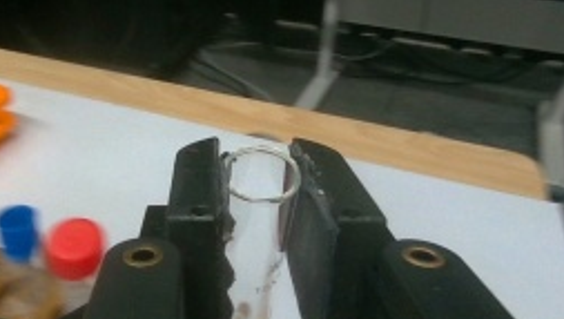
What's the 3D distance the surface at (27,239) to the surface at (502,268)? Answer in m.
Around 0.300 meters.
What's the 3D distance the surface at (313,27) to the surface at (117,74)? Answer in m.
Around 1.812 meters.
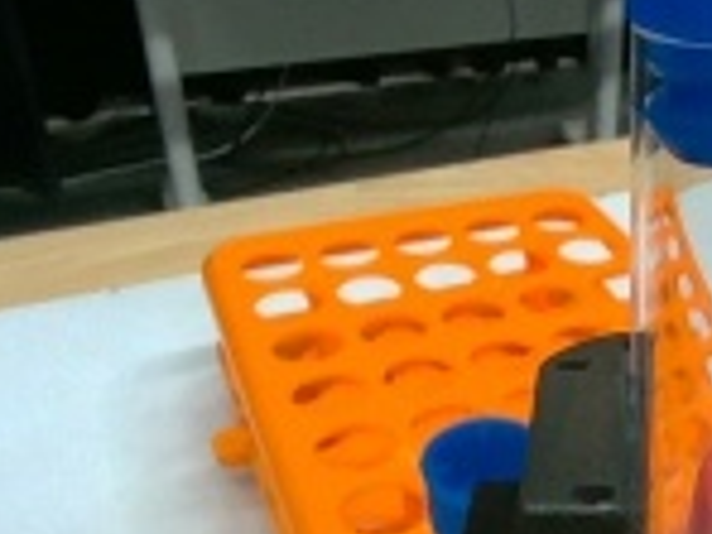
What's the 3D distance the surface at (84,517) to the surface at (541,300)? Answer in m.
Around 0.138 meters.
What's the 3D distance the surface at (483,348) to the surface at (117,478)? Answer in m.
Around 0.115 meters.
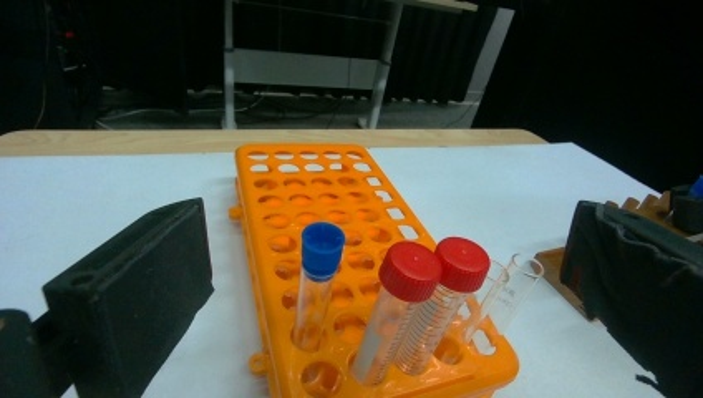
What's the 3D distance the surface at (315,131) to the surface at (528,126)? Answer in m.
Around 1.157 meters.
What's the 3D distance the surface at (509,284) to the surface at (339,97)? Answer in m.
Around 2.300 meters.
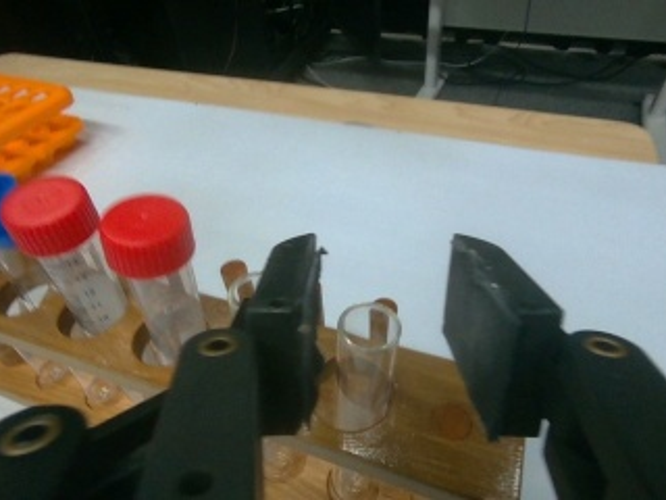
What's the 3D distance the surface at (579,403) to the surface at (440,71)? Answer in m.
Around 1.937 meters.
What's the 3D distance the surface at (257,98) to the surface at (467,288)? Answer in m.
Around 0.437 meters.
